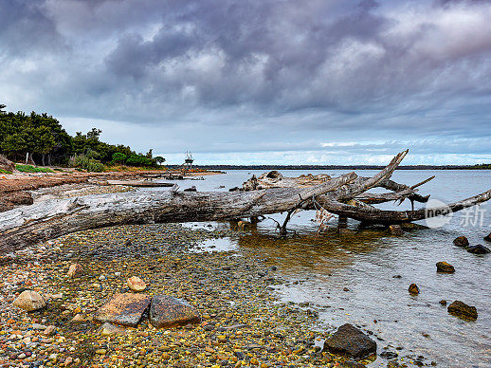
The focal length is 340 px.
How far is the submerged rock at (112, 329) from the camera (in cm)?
492.6
